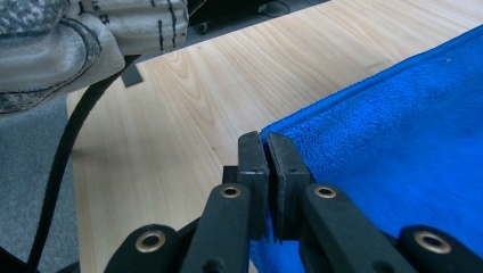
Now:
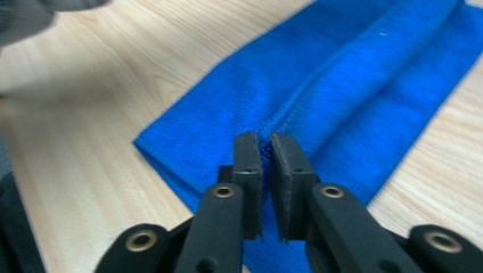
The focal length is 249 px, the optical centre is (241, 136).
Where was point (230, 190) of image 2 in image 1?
on the gripper
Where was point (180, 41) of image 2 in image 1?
hidden
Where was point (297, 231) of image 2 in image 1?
on the gripper
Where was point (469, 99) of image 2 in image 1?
out of view
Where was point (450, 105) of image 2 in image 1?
out of view
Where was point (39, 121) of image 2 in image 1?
out of view
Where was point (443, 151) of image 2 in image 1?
out of view
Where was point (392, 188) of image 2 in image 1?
out of view
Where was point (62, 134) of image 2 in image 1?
out of view
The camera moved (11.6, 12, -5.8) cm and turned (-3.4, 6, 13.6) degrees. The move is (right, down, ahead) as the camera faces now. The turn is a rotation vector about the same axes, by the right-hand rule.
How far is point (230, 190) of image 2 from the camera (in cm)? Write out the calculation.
In image 1: it moves with the camera, so can't triangulate
Depth ≈ 6.8 cm
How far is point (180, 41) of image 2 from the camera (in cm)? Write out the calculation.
In image 1: hidden, so can't triangulate
Depth ≈ 24.6 cm
